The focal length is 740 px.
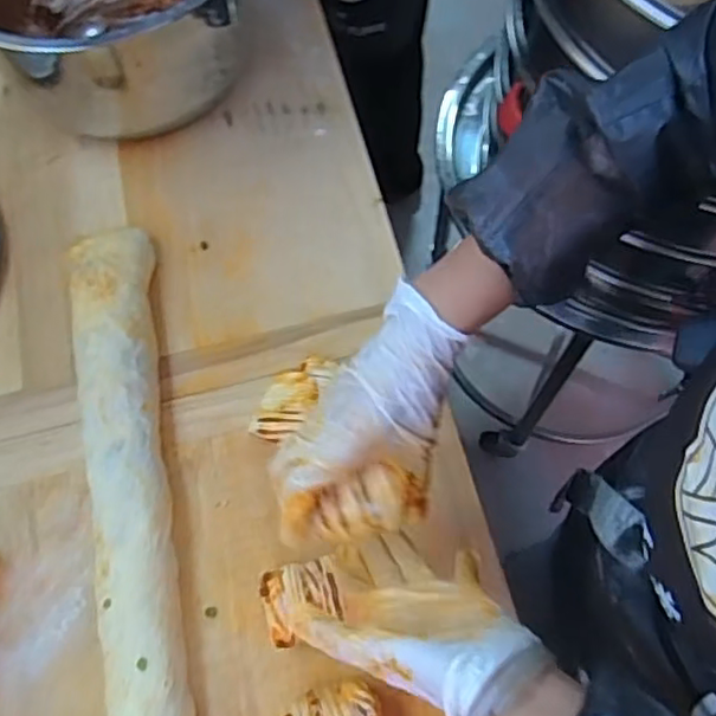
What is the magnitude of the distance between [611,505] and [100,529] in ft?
1.22

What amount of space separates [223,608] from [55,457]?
0.19 metres

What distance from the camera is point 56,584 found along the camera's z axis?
56.4 cm

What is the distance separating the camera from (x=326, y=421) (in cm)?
44.0

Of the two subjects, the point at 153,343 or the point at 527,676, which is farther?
the point at 153,343

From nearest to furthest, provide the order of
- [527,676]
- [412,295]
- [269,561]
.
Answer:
[527,676] → [412,295] → [269,561]

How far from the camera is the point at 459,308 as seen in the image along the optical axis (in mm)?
430

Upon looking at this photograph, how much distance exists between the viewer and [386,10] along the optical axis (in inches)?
44.39

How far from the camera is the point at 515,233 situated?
0.40 metres

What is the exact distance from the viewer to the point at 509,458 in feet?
4.66

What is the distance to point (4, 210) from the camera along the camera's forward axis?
0.71m

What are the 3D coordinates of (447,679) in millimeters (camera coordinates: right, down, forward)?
(45, 161, 369)

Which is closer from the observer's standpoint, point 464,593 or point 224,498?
point 464,593

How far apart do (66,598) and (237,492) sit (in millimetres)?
147

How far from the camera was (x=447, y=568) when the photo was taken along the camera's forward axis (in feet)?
1.92

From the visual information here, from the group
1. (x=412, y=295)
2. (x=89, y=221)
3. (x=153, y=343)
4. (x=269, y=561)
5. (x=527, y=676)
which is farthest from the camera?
(x=89, y=221)

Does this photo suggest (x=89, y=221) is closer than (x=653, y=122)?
No

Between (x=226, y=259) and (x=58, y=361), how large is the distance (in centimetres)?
17.2

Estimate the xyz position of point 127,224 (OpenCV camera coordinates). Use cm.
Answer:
(-21.5, -12.4, 68.3)

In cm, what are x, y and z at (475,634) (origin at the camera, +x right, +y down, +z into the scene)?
(6.2, 14.7, 39.0)

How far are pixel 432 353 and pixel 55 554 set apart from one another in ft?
1.15

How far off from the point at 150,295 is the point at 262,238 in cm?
11.5

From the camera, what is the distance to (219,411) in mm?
612
